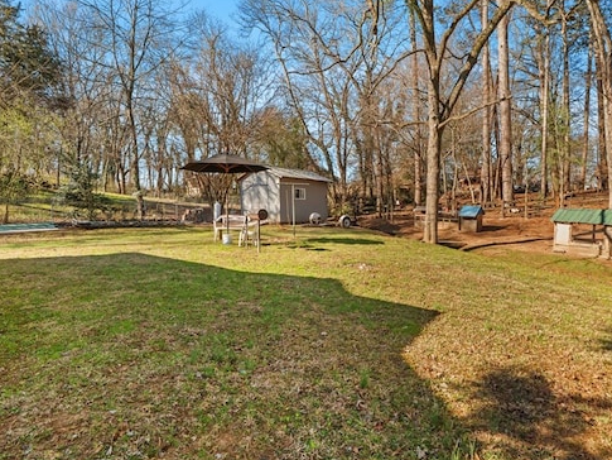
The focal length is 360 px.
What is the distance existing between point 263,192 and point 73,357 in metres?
14.2

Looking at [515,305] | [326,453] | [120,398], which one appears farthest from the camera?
[515,305]

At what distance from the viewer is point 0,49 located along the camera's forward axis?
18.3 metres

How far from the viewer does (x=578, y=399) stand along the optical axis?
2954 mm

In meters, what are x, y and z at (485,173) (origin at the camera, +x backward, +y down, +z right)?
(-18.93, -3.02, 9.58)

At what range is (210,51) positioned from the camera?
64.3ft

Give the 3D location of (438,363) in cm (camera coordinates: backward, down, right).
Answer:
(-351, 128, 128)

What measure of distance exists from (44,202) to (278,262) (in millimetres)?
14714

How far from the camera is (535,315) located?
477 centimetres

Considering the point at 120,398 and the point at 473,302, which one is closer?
the point at 120,398

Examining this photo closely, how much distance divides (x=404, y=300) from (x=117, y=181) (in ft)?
110

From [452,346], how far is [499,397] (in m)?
0.85

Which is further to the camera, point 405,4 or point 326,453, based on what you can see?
point 405,4

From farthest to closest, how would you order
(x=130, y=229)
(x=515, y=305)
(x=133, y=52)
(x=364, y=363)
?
(x=133, y=52), (x=130, y=229), (x=515, y=305), (x=364, y=363)

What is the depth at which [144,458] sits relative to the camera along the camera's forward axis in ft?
7.42

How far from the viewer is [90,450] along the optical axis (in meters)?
2.29

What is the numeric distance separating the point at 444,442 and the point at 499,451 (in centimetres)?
34

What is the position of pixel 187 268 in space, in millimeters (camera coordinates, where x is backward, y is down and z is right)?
(-6813, 695, -2171)

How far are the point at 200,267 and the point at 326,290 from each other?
2.68 meters

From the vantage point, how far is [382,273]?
650 centimetres

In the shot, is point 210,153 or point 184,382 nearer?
point 184,382

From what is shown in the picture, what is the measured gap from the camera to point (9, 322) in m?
4.15

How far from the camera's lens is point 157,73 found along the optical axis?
773 inches
